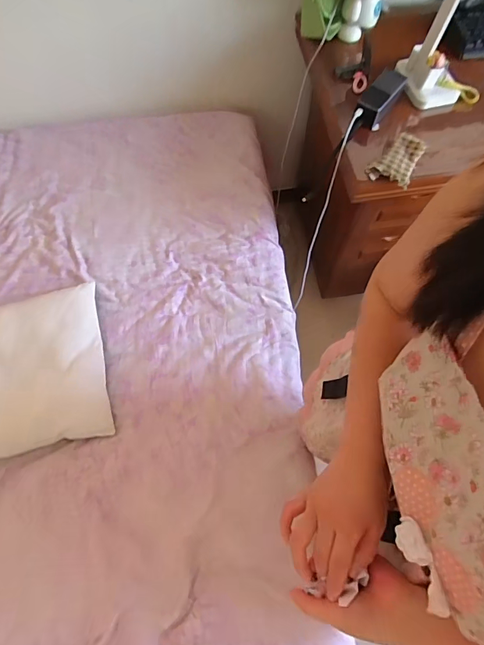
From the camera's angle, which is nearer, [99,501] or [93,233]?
[99,501]

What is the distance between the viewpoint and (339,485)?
0.421 metres

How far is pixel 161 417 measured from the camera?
888 millimetres

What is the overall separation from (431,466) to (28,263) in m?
1.072

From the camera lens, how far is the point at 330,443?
2.157ft

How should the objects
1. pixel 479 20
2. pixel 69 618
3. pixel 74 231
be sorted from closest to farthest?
1. pixel 69 618
2. pixel 479 20
3. pixel 74 231

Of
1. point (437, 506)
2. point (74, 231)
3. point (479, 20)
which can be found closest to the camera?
point (437, 506)

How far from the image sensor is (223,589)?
754mm

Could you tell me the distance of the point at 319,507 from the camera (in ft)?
1.362

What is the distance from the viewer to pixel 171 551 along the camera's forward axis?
77.6 centimetres

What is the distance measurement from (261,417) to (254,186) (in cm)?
61.2

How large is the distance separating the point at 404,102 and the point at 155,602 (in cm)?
110.6

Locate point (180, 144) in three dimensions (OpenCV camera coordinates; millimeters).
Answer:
(-184, -537, 1163)

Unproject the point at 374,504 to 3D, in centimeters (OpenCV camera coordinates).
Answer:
(13.8, 18.6, 40.7)

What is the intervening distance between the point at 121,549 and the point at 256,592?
26.8 centimetres

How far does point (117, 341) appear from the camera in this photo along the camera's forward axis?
935mm

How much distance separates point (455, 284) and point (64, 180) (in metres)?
1.185

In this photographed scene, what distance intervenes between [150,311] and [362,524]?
724 mm

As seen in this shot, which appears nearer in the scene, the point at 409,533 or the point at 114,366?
the point at 409,533

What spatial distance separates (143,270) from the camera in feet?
3.381

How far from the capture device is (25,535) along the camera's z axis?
31.85 inches

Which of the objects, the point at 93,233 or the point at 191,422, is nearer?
the point at 191,422

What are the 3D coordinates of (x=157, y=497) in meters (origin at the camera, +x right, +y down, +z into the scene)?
(-0.167, 0.348, 0.809)
